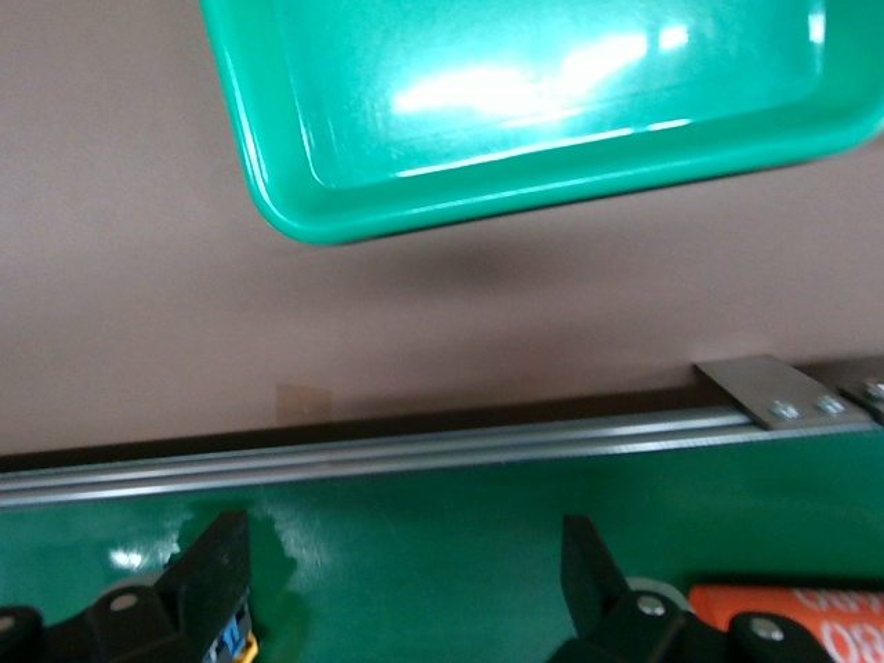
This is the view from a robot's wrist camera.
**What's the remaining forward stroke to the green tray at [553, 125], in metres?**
0.075 metres.

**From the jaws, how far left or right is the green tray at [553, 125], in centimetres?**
5.7 centimetres to the right.

